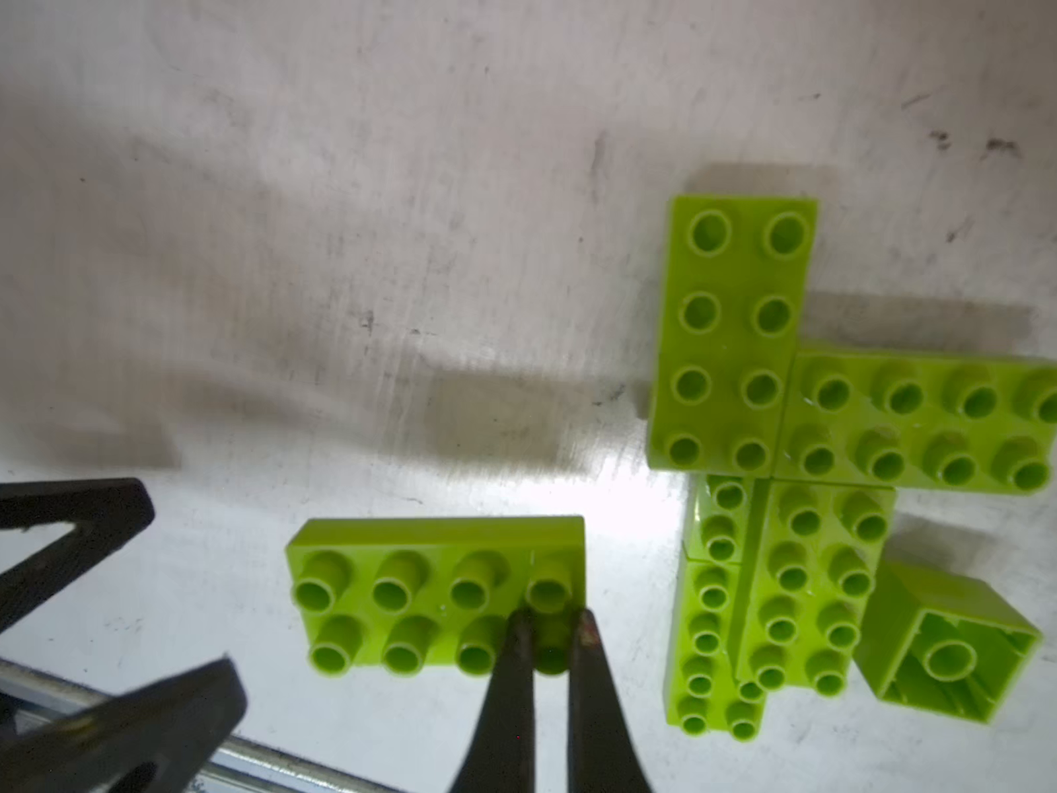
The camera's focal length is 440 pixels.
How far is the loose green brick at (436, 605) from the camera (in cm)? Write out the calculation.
True span ≈ 3.4 cm
Endpoints: (435, 518), (437, 665)
Span in the image = √((437 - 435)² + (665 - 518)²) = 147 px
Depth = focal length · true span / span in the image = 440 · 3.4 / 147 = 10.2 cm
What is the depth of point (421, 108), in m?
0.117
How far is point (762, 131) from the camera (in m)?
0.114
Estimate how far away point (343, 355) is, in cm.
13.7
